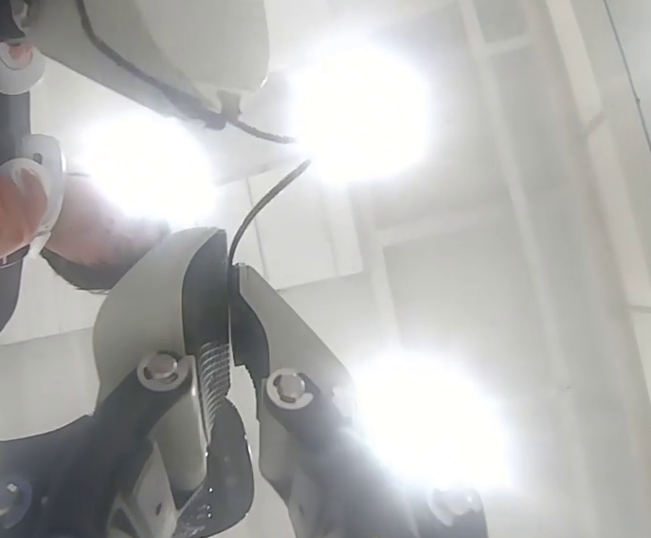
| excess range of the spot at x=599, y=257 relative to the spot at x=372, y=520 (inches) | 169.2 |
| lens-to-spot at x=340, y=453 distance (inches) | 3.1 |
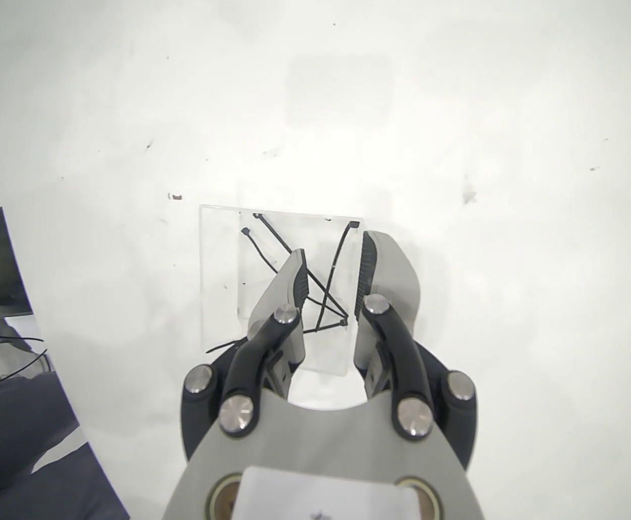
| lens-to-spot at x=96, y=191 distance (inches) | 7.3 |
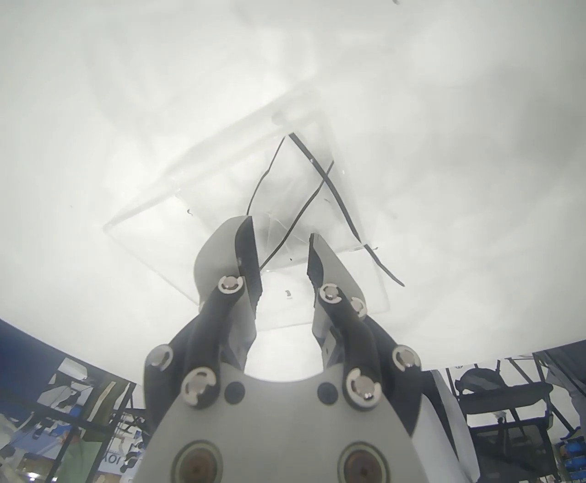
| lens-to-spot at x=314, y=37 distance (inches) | 2.9 |
